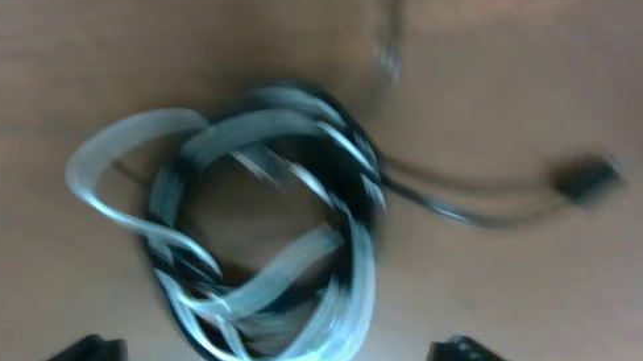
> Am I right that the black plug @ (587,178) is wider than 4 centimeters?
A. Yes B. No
B.
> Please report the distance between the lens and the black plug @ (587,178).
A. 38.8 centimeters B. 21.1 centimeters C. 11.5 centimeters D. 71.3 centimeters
B.
